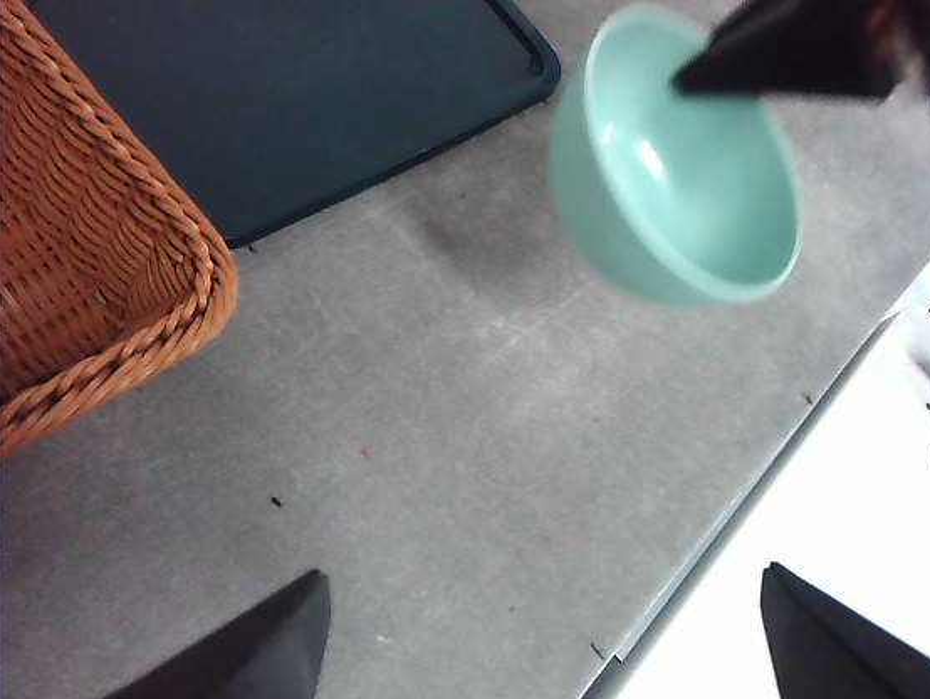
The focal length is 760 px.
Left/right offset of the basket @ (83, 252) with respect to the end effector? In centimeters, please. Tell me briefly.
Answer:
The lateral move that lines the hand up with the basket @ (83, 252) is 18.7 cm left.
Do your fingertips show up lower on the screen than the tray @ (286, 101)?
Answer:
Yes.
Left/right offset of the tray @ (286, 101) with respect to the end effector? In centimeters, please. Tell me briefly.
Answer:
The lateral move that lines the hand up with the tray @ (286, 101) is 13.4 cm left.
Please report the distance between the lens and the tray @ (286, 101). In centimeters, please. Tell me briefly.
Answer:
The estimated depth of the tray @ (286, 101) from the camera is 39.1 cm.
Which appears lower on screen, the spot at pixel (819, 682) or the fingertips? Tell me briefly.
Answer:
In the shot, the spot at pixel (819, 682) appears lower than the fingertips.
